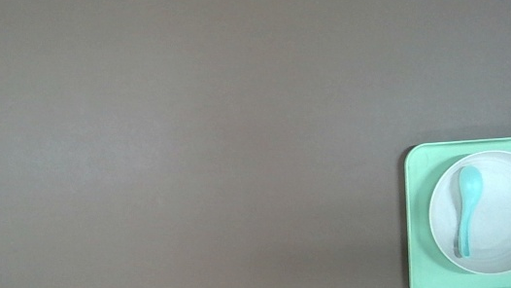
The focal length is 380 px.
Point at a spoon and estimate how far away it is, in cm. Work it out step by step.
Position in the image: (469, 179)
Edge pixels: (469, 255), (471, 165)
Size in the image = √((471 - 469)² + (255 - 165)²) = 90 px
Actual size ≈ 14.8 cm
Distance = focal length · actual size / size in the image = 380 · 14.8 / 90 = 62.5 cm
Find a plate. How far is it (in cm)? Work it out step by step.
Position in the image: (495, 227)
Edge pixels: (475, 154), (475, 271)
Size in the image = 271 - 154 = 117 px
Actual size ≈ 19.3 cm
Distance = focal length · actual size / size in the image = 380 · 19.3 / 117 = 62.7 cm
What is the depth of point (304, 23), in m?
0.613
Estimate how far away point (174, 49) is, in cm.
61.7
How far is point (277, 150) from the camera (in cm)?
62.2
